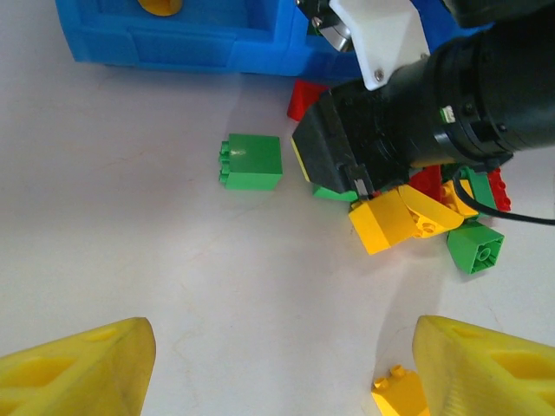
Q1. Which way must the camera pan, right or left, for the yellow lego at (434, 218) to arrive at the middle of the frame?
A1. Right

Q2. To slide the yellow brick at (449, 199) to the horizontal centre of the photo, which way should it move, left or right?
A2. Left

Q3. If the arm swaps the places of the green lego at (249, 158) and the yellow brick at (449, 199), which way does the yellow brick at (449, 199) travel in the image, left or right?
A3. Left

Q4. If this photo were mirrored left-to-right, would the green lego at (249, 158) then appear to the left of the yellow lego at (434, 218)?
A4. No

